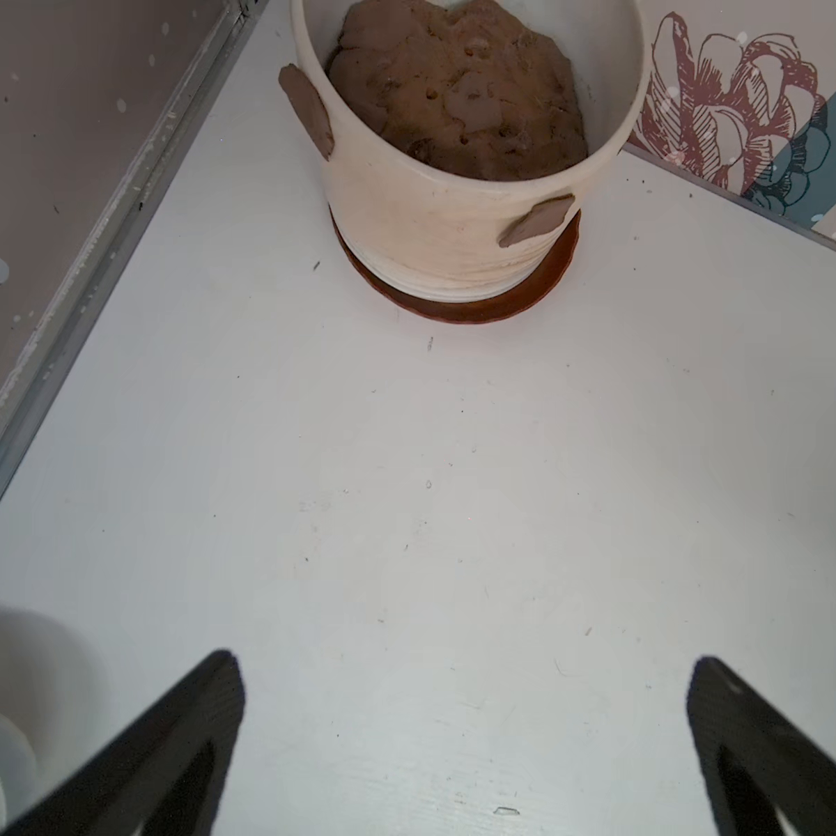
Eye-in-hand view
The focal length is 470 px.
Is the brown saucer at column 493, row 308 sitting left or right of the fingertips? Right.
how far do the fingers have to go forward to get to the brown saucer
Answer in centimeters. Round it. About 33 cm.
